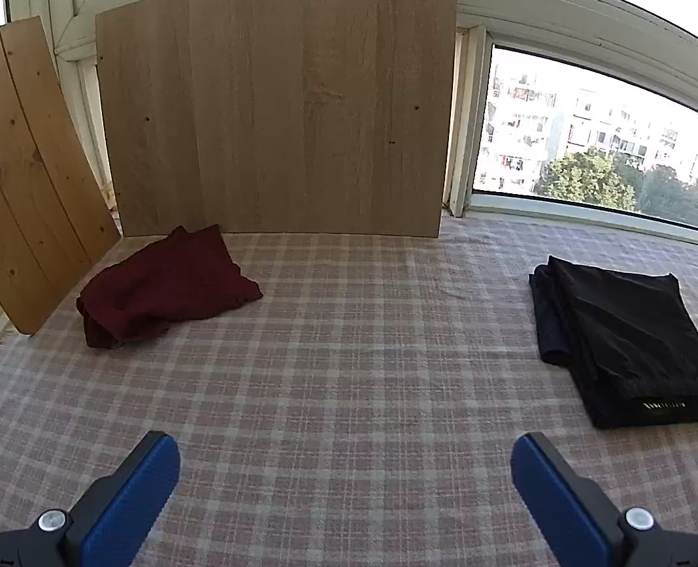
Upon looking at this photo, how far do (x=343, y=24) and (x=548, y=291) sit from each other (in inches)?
17.61

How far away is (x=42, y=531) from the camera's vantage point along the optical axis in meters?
0.052

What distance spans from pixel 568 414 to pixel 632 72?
0.578 metres

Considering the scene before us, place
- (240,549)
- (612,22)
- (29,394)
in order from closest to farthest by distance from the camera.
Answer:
(240,549) < (29,394) < (612,22)

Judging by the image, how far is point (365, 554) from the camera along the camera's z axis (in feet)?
0.856

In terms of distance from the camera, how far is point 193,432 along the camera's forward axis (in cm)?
34.5

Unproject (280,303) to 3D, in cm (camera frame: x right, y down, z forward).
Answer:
(-8.5, 2.4, 49.3)

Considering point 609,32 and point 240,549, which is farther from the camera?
point 609,32

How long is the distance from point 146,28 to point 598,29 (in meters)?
0.677

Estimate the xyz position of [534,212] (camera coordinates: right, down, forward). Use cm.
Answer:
(34.2, -13.6, 68.1)

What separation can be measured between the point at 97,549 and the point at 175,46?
2.003 feet

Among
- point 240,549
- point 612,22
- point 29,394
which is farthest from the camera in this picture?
point 612,22

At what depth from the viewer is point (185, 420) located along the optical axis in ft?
1.165

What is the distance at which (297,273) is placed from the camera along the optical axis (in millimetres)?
542

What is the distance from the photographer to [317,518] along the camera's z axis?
0.936 ft

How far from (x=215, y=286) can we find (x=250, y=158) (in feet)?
0.668

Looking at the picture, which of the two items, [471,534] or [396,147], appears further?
[396,147]

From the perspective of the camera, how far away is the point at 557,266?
19.37 inches

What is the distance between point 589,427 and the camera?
1.133ft

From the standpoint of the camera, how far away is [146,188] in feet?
1.926

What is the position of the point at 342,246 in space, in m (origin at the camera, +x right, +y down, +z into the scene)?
(-0.010, -0.054, 0.591)

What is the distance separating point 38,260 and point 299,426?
1.464 feet

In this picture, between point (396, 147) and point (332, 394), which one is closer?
point (332, 394)
